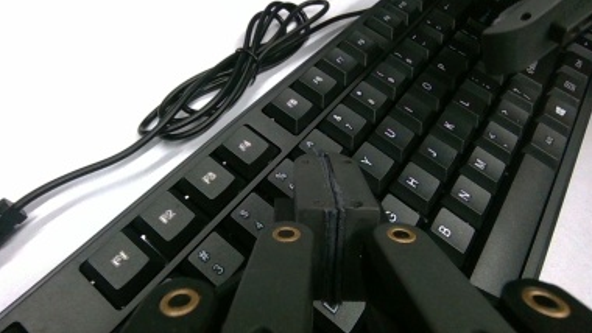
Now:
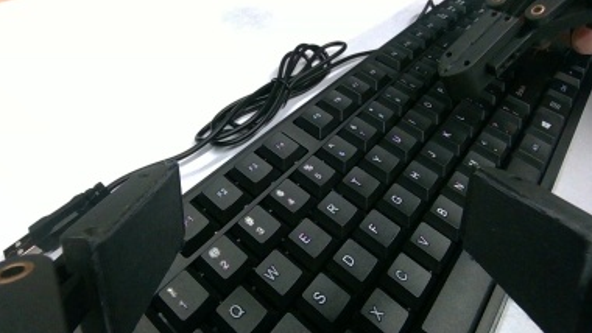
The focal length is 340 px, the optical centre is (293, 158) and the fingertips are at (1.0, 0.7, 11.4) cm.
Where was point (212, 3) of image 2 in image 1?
out of view
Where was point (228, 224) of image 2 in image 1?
[173, 262]
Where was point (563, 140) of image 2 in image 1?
[577, 130]
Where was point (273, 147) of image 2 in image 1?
[235, 148]
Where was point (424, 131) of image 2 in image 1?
[423, 122]
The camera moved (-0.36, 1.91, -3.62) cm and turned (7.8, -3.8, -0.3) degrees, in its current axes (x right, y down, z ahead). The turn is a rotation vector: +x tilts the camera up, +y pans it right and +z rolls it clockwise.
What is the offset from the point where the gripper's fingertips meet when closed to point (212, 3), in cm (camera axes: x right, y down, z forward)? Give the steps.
Same point in image 1: out of view, so can't triangulate
Depth ~ 30.3 cm
Right of the camera ~ -7.2 cm
Down from the camera ~ -14.0 cm
Offset = (right, down, depth) - fingertips = (-7.2, -14.0, 30.3) - (1.0, 0.7, 11.4) = (-8.2, -14.7, 18.9) cm
Is that point where the fingertips would close? no
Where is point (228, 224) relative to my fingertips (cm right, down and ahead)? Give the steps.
Same point in image 1: (173, 262)
Lens distortion: small
With the camera's turn undone = (173, 262) rotated by (-7.8, 3.8, 0.3) degrees = (192, 312)
Disparity in y = 312 - 224 = 88 px
Pixels from centre = 312 - 158 = 154 px
Depth = (focal length * move down - pixels from centre * move ahead) / disparity = (340 * 1.91 - 154 * (-3.62)) / 88 = (649.4 - (-557.48)) / 88 = 1206.88 / 88 = 13.7 cm
Right of the camera = (x - centre x) * depth / focal length = (228 - 293) * 13.7 / 340 = -2.6 cm
Down from the camera = (y - centre y) * depth / focal length = (224 - 158) * 13.7 / 340 = 2.7 cm
Offset = (right, down, depth) - fingertips = (-2.6, 2.7, 13.7) - (1.0, 0.7, 11.4) = (-3.6, 2.0, 2.3) cm
Is that point where the fingertips would close? no
